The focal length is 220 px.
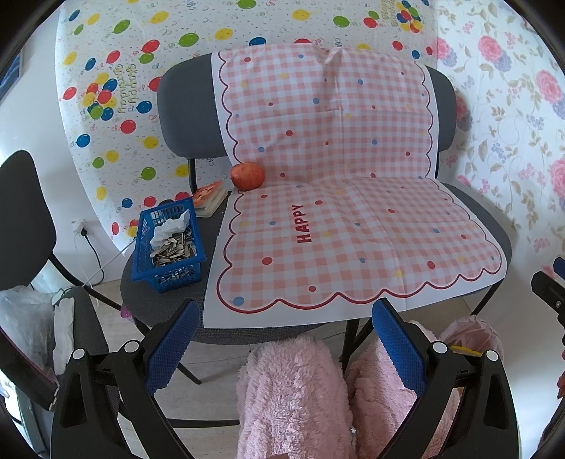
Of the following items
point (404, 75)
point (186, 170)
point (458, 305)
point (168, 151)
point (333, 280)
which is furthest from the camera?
point (458, 305)

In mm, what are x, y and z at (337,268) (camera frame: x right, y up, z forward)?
(73, -39, 294)

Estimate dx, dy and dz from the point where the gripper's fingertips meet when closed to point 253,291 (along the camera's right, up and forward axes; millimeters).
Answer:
(-40, -33, 152)

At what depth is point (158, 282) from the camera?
26.8cm

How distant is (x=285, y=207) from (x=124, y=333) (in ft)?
2.894

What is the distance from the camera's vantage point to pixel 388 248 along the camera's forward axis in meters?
0.311

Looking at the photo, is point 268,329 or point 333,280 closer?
point 268,329

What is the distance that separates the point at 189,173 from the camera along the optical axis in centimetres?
50.3

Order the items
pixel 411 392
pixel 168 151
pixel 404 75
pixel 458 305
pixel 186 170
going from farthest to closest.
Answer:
pixel 458 305 > pixel 186 170 > pixel 168 151 > pixel 404 75 > pixel 411 392

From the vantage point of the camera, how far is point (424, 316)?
67.4 centimetres

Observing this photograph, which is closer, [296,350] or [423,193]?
[296,350]

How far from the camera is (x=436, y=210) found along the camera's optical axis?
0.403m

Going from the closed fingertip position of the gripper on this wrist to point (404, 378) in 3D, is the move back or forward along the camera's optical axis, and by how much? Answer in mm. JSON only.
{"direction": "back", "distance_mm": 67}

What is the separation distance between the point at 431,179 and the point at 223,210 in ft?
1.883

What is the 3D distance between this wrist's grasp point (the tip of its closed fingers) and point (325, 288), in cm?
15.6

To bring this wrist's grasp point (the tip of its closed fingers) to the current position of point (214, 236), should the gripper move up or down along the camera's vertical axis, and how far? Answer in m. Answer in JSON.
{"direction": "up", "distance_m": 0.042}

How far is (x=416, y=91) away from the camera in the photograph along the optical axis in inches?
15.52

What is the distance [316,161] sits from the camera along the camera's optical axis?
0.502 meters

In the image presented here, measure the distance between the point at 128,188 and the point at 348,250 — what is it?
635 millimetres

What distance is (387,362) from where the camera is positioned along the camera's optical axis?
222 millimetres

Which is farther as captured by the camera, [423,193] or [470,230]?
[423,193]

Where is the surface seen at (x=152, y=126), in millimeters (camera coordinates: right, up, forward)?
(-354, 308, 449)

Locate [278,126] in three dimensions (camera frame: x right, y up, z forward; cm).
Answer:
(-1.4, 25.5, 44.0)

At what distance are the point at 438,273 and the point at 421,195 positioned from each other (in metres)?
0.260

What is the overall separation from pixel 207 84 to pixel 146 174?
0.319 meters

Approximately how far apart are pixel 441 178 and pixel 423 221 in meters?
0.573

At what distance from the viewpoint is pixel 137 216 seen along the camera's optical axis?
0.601m
